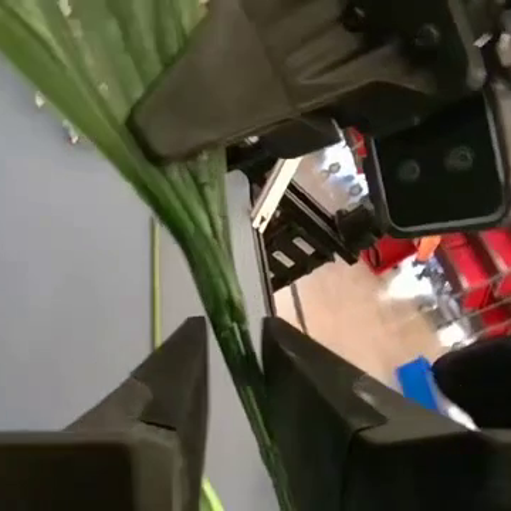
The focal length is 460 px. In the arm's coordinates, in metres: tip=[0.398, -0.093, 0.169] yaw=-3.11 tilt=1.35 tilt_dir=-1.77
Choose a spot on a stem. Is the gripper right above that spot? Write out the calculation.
Stem: at (223, 325)
Spot straight below the gripper: left of the picture
Error right in the picture ≈ -0.008 m (measured in the arm's xy plane; from this camera angle, the point appears right of the landing spot)
Error up in the picture ≈ -0.003 m
Picture right, in the arm's axes = (cos(yaw), sin(yaw)) = (cos(-3.11), sin(-3.11)) = (-1.000, -0.032)
Picture up, in the arm's axes = (-sin(yaw), cos(yaw)) = (0.032, -1.000)
Move = error right · picture right + error up · picture up = -0.008 · (-1.000, -0.032) + (-0.003) · (0.032, -1.000) = (0.008, 0.003) m
Target = tip + move = (0.398, -0.093) + (0.008, 0.003) = (0.406, -0.090) m
Length of the move = √(0.008² + 0.003²) = 0.009 m
Lined up (within 0.02 m)? 0.009 < 0.02, so yes
